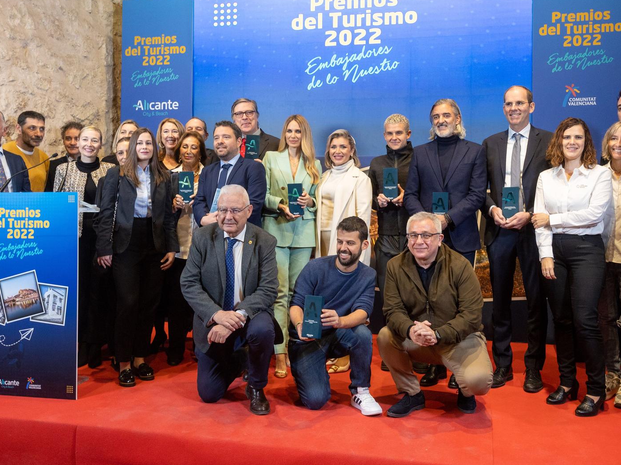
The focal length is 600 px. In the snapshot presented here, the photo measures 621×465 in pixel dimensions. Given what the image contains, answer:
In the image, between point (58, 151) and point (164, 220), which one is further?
point (58, 151)

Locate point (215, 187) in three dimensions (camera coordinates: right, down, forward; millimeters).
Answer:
(-569, -271, 3690)

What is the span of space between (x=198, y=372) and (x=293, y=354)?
53cm

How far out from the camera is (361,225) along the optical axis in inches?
120

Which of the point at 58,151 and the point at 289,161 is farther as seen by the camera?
the point at 58,151

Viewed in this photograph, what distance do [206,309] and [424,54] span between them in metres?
3.11

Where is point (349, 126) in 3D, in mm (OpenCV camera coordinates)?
(351, -937, 5275)

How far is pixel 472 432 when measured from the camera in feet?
8.84

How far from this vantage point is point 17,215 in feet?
11.2

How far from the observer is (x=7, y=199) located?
343 cm

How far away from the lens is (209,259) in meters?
3.18

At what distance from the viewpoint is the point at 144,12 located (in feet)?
18.8

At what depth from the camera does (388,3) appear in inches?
199

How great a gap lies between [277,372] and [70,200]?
1.51 m

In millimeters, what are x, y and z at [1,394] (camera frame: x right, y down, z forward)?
(-1634, 865, 3356)

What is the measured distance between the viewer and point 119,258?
3.55 m

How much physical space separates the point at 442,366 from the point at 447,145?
1.31 metres

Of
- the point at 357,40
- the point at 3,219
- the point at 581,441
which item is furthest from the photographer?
the point at 357,40

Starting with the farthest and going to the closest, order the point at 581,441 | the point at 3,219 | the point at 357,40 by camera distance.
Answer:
the point at 357,40
the point at 3,219
the point at 581,441

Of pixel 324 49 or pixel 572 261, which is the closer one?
pixel 572 261

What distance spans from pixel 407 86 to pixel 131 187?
2.61m

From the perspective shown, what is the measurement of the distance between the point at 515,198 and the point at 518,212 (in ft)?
0.63

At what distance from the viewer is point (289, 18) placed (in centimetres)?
534
